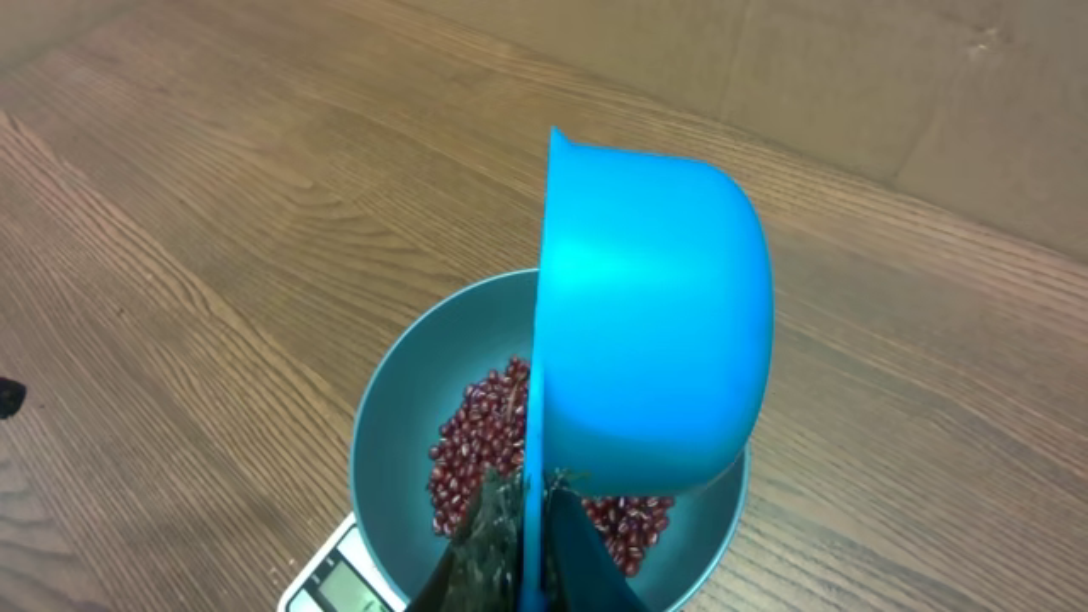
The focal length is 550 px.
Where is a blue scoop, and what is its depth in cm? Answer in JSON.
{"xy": [655, 298], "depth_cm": 9.4}
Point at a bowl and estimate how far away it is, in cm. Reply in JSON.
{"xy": [463, 340], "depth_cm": 29.2}
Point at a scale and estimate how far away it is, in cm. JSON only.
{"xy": [342, 585], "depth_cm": 28.4}
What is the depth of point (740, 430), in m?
0.101
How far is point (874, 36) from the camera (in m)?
0.361
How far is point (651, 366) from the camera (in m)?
0.094
